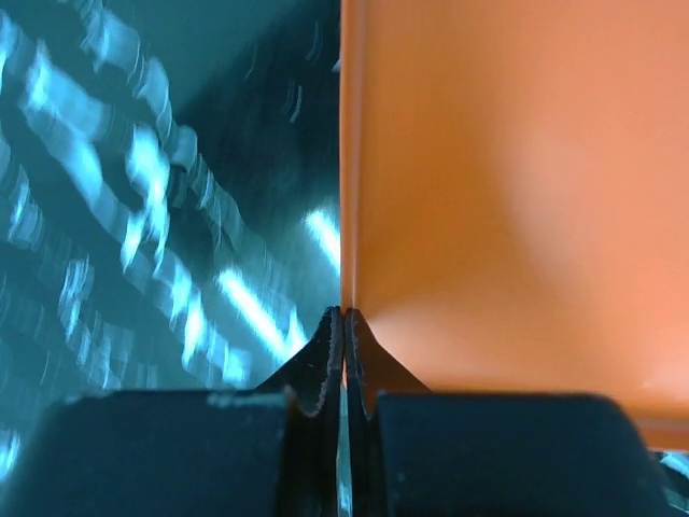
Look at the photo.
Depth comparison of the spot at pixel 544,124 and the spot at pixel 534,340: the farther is the spot at pixel 534,340.
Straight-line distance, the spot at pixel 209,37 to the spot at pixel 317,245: 77 mm.
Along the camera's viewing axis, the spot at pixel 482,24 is 112 mm out.
